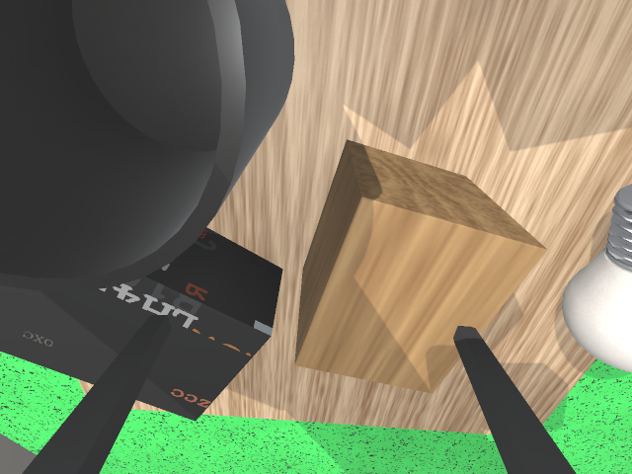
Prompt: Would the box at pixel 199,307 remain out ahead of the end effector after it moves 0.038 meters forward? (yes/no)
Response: No.

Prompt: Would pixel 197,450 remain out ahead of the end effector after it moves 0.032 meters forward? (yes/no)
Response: Yes.

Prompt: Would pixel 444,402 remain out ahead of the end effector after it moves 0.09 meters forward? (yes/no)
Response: No.

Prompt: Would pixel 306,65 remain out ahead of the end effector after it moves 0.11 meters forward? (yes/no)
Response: No.

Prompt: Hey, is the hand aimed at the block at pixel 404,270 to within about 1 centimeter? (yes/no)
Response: No.

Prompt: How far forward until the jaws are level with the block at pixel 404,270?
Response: 0.5 centimeters.

